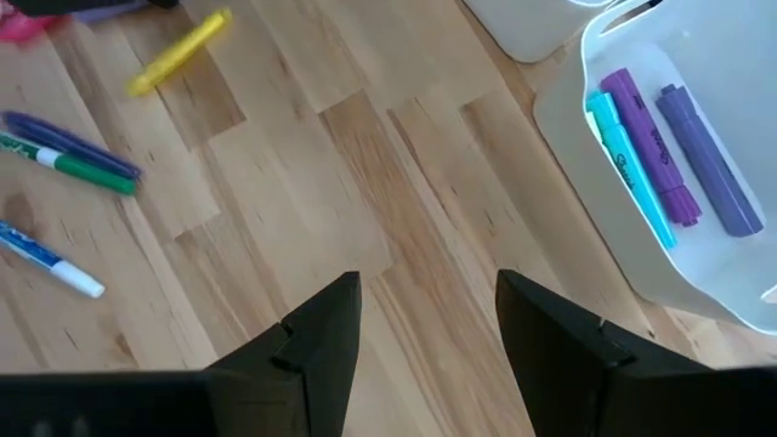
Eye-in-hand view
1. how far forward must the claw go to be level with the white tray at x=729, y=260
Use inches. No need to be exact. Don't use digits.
Six inches.
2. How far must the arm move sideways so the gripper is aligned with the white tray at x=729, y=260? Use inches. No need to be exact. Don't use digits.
Right by nine inches.
